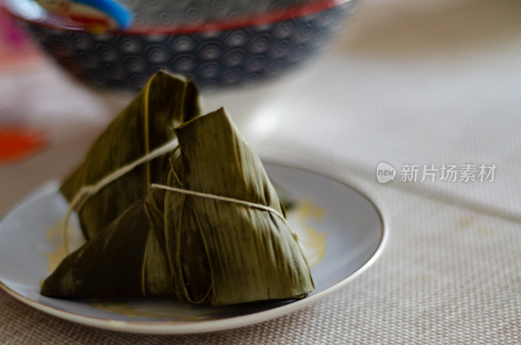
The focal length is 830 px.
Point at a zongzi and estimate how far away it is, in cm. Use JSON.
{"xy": [193, 229], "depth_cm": 31.3}
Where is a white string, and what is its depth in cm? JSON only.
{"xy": [222, 199], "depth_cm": 31.1}
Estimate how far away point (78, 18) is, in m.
0.422
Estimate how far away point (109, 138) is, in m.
0.368
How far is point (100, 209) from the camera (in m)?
0.364
